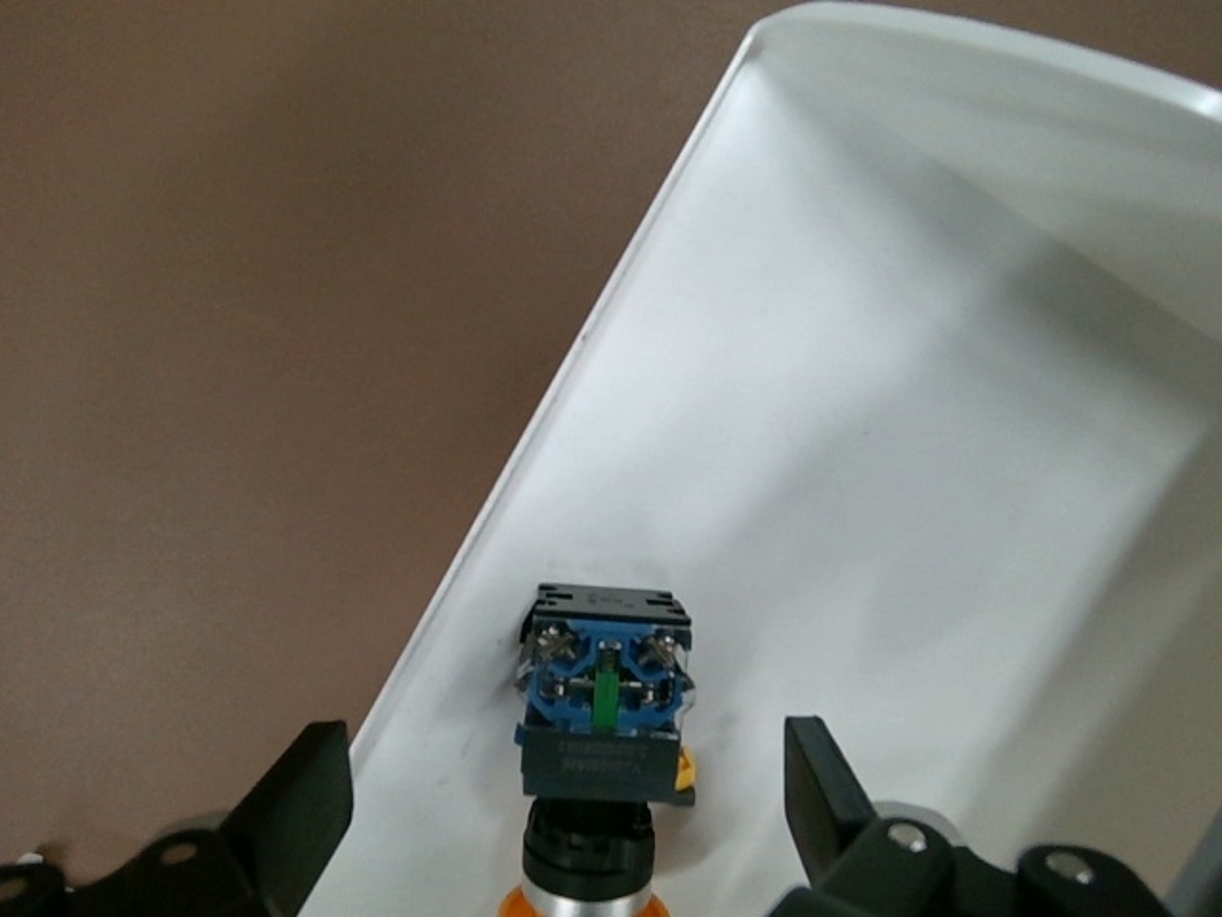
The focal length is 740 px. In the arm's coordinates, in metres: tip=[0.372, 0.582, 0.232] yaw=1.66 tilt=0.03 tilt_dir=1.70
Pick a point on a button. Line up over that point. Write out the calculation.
Button: at (602, 738)
Where the gripper would land: (566, 730)
Gap right in the image ≈ 0.007 m
Gap up in the image ≈ 0.002 m
Image right, in the arm's axes = (cos(yaw), sin(yaw)) = (cos(1.66), sin(1.66)) = (-0.089, 0.996)
Image up, in the arm's axes = (-sin(yaw), cos(yaw)) = (-0.996, -0.089)
Move = gap right × image right + gap up × image up = 0.007 × (-0.089, 0.996) + 0.002 × (-0.996, -0.089) = (-0.003, 0.007) m
New position = tip + move = (0.372, 0.582) + (-0.003, 0.007) = (0.369, 0.589) m
Distance to move = √((-0.003)² + 0.007²) = 0.008 m
Lined up before moving (within 0.02 m)? 0.008 < 0.02, so yes
